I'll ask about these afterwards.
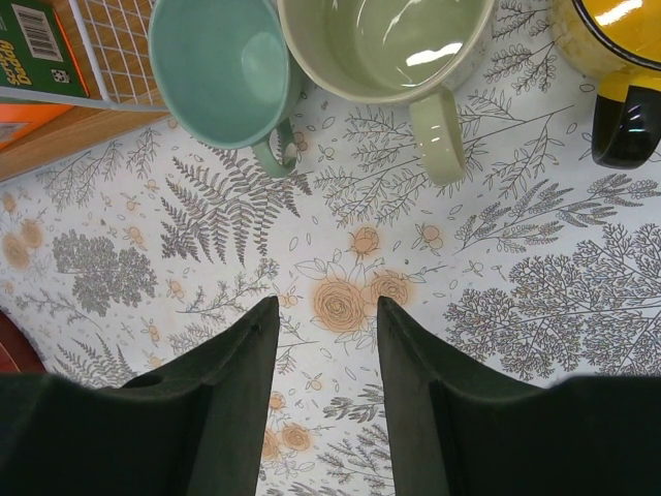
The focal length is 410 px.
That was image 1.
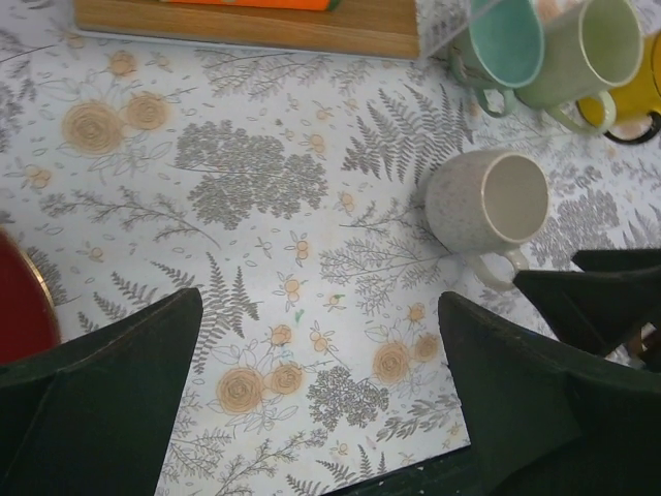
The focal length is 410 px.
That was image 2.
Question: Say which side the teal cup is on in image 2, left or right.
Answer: right

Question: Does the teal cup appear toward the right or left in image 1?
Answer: left

